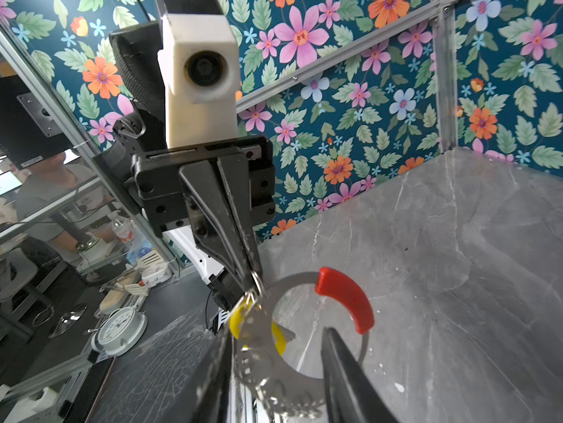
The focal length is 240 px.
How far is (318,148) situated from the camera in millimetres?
777

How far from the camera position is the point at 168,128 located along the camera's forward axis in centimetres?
15.9

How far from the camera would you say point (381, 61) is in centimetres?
69.2

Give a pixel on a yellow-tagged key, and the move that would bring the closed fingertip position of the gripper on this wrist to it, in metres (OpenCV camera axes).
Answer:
(238, 317), offset (-0.019, 0.004, 0.030)

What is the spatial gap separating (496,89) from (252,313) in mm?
827

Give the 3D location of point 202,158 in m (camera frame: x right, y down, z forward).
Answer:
(-0.052, -0.033, 0.155)

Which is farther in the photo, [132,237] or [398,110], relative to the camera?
[132,237]

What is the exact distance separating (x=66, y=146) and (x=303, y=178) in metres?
0.754

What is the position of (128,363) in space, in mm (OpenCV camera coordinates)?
(-385, 357, 599)

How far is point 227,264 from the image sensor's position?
13.8 cm

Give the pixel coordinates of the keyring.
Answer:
(288,284)

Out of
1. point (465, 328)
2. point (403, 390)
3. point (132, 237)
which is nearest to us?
point (403, 390)

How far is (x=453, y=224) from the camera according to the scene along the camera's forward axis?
0.554 meters

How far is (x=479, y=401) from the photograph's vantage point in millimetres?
326

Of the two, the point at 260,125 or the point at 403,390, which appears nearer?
the point at 403,390

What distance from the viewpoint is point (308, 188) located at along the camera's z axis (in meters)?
0.831

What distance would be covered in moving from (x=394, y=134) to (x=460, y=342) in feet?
2.010

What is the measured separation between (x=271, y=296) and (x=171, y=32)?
0.128 meters

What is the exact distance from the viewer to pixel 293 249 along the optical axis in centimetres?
70.0
